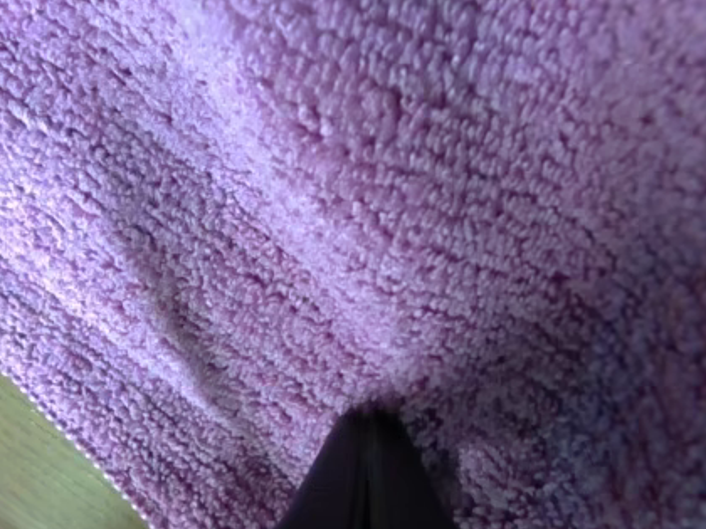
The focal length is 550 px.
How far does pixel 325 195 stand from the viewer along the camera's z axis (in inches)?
3.79

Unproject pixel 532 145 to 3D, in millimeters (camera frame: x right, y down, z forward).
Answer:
(29, -19, 87)

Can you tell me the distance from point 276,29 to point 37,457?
129mm

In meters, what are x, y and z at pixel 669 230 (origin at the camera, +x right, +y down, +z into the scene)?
(0.050, -0.005, 0.085)

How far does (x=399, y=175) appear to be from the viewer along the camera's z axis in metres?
0.091

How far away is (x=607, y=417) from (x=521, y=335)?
0.070ft

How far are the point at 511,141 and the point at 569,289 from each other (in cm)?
2.7

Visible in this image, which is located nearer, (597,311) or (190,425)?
(597,311)

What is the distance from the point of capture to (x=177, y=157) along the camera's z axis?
0.108 metres

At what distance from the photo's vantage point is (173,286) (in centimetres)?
11.6

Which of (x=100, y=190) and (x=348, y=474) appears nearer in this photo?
(x=348, y=474)

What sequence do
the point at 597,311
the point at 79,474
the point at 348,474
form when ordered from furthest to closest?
the point at 79,474, the point at 597,311, the point at 348,474

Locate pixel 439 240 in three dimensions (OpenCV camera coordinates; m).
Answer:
(0.015, -0.004, 0.093)

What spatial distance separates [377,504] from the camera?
0.067 m

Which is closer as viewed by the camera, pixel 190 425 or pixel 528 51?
pixel 528 51

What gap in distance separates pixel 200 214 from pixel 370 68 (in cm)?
4.7

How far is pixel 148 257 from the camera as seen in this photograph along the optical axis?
0.377ft

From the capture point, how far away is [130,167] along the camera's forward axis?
110 mm

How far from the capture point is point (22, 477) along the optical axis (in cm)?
15.5

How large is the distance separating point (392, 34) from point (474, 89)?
0.61 inches

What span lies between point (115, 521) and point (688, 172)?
157 mm

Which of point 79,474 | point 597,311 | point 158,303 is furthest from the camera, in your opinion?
point 79,474

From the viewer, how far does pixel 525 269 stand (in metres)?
0.093
